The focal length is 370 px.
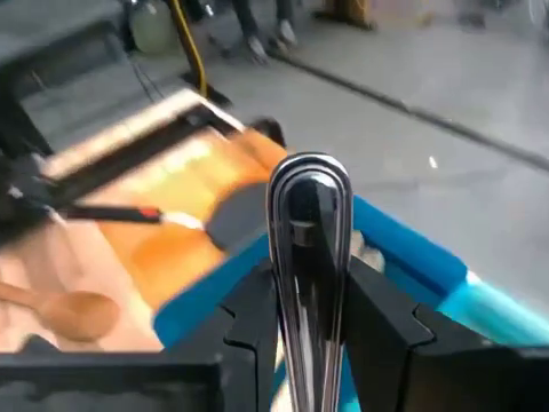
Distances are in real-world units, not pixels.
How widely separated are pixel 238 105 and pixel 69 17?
4.901ft

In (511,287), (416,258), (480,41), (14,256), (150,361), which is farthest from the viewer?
(480,41)

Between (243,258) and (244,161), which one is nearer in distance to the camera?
(243,258)

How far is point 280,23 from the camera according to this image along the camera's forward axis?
114.59 inches

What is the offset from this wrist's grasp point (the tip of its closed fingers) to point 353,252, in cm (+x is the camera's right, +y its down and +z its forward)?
(7.5, 3.2, 29.3)

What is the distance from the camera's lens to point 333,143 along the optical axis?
2.018 metres

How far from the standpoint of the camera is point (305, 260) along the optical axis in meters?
0.087

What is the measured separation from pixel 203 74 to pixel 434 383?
2622 millimetres

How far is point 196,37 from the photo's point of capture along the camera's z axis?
329.0cm

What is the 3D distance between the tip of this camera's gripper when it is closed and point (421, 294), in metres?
0.312

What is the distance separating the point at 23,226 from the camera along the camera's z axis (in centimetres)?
60.7

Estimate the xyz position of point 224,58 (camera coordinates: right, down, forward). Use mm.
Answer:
(-407, -1203, 3027)

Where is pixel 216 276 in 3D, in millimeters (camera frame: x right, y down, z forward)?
(-60, 74, 389)

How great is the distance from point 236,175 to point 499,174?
1517 mm

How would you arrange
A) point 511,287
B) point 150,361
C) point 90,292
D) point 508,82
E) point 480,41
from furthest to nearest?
point 480,41
point 508,82
point 511,287
point 90,292
point 150,361

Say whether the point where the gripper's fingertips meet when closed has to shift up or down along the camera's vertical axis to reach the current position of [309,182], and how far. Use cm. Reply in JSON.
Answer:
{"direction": "up", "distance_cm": 2.4}

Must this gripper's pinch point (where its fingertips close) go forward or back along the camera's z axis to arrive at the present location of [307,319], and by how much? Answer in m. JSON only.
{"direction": "back", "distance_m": 0.019}

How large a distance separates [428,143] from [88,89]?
2.682 m

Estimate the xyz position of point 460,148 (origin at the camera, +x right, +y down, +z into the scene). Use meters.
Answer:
(0.920, -0.286, 1.818)

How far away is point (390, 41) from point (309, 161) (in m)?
3.043

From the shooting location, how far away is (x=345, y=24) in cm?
310.2

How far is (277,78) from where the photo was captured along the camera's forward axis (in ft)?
8.671

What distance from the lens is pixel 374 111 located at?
7.066ft

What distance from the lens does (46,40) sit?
0.924 m

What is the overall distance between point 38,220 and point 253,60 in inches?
102.58

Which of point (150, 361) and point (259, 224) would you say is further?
point (259, 224)
